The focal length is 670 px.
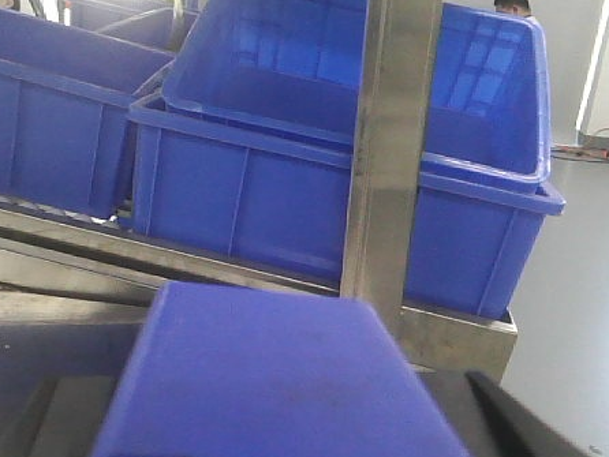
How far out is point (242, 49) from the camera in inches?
38.81

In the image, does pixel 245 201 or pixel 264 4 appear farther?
pixel 264 4

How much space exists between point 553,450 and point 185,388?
0.05 meters

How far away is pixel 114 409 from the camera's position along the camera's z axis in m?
0.08

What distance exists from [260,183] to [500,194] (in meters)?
0.25

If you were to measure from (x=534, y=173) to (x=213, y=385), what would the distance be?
683 millimetres

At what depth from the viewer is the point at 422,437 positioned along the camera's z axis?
0.253ft

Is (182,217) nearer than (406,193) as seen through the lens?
No

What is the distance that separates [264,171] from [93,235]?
8.17 inches

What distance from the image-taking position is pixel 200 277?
73.6 centimetres

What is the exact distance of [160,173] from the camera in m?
0.75

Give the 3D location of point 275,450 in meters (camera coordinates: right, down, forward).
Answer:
(-0.003, 0.024, 0.073)

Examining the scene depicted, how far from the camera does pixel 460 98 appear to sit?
0.99 m

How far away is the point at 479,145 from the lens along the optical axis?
97.3cm

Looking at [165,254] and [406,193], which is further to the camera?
[165,254]

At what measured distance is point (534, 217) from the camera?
71.2 cm

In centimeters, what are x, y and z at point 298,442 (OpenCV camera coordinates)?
(-0.1, 2.4, 7.5)

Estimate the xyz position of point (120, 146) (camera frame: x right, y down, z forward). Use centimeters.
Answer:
(-22.1, -9.9, 80.4)

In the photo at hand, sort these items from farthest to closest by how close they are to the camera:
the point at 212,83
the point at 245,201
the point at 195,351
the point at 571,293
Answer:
the point at 571,293 > the point at 212,83 > the point at 245,201 > the point at 195,351

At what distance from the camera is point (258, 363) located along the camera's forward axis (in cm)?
9.1

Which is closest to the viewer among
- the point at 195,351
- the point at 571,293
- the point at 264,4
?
the point at 195,351

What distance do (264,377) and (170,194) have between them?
2.249ft
